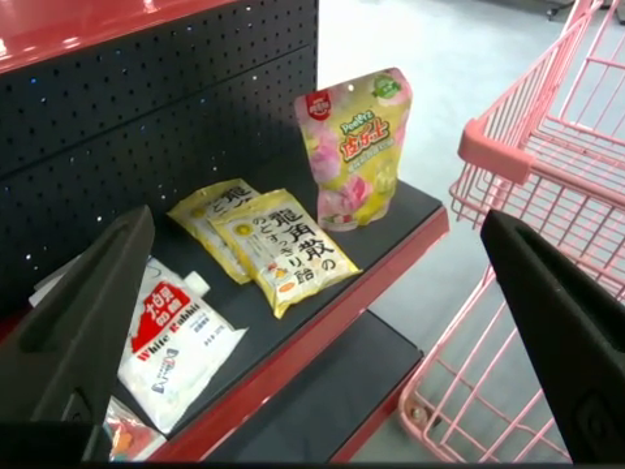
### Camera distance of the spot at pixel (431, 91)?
2086 millimetres.

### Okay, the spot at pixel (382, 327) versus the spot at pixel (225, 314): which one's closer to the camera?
The spot at pixel (225, 314).

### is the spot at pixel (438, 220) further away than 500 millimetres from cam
Yes.

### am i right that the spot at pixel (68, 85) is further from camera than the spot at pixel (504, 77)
No.

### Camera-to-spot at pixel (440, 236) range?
685 millimetres.

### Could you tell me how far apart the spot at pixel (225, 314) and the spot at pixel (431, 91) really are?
1866 millimetres.

